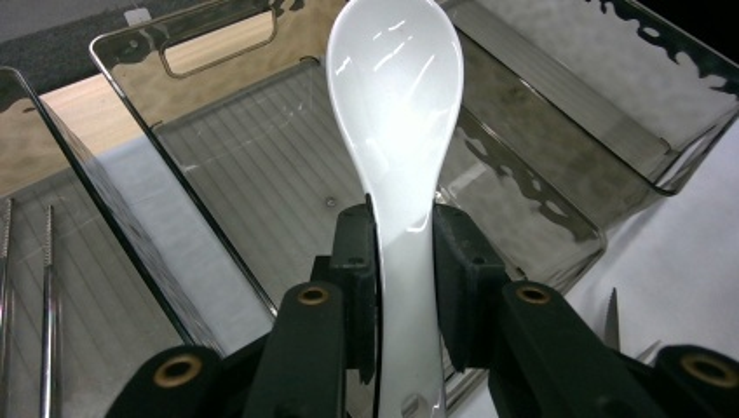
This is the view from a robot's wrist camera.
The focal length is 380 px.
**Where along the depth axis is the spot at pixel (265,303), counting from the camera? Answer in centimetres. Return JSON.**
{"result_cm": 22.8}

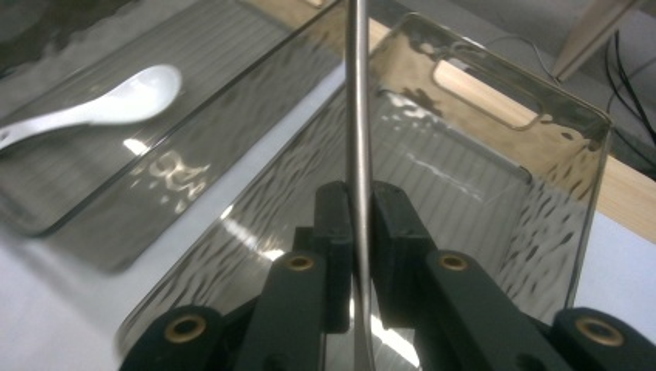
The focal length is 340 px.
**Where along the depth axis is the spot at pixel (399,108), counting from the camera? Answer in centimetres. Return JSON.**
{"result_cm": 29.2}

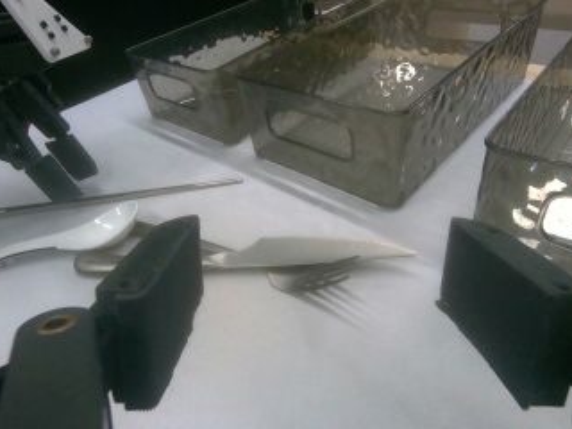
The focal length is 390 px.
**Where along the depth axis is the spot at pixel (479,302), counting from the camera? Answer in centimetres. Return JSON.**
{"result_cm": 8.9}

